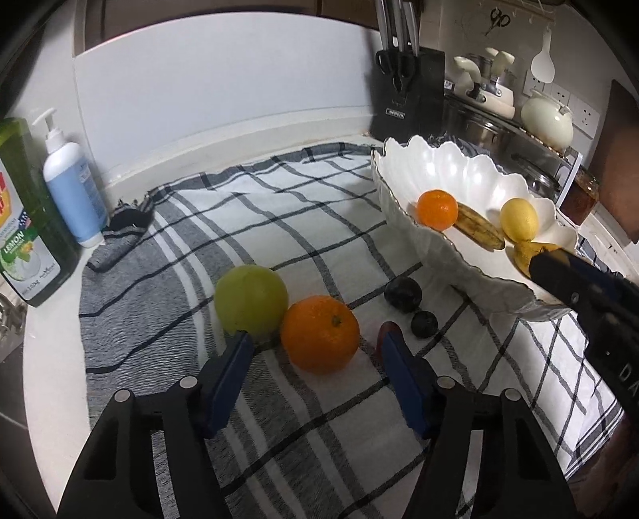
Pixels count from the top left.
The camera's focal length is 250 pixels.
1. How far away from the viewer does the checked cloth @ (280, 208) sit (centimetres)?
26.0 cm
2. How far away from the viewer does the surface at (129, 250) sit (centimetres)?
20.7 cm
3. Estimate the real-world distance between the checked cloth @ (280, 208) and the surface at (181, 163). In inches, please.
6.9 in
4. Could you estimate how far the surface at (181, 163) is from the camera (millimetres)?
286 mm
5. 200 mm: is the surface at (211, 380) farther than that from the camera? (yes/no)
No
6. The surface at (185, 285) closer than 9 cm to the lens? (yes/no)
No
